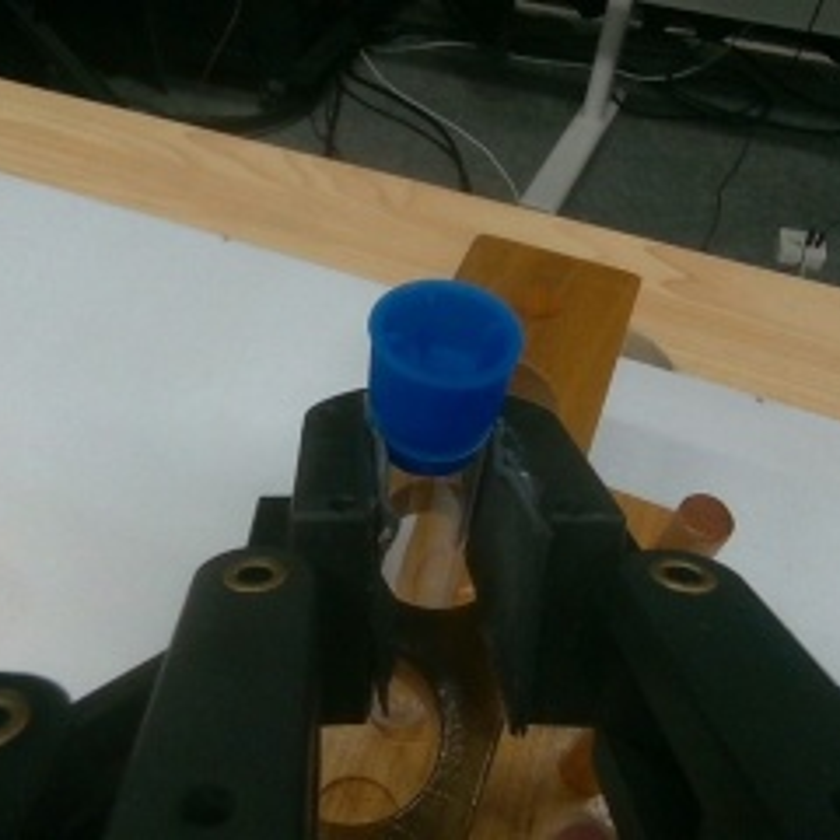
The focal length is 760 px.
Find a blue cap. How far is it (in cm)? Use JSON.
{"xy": [446, 327], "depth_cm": 7.3}
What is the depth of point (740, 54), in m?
1.712
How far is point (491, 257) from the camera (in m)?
0.157
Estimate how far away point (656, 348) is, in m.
0.286
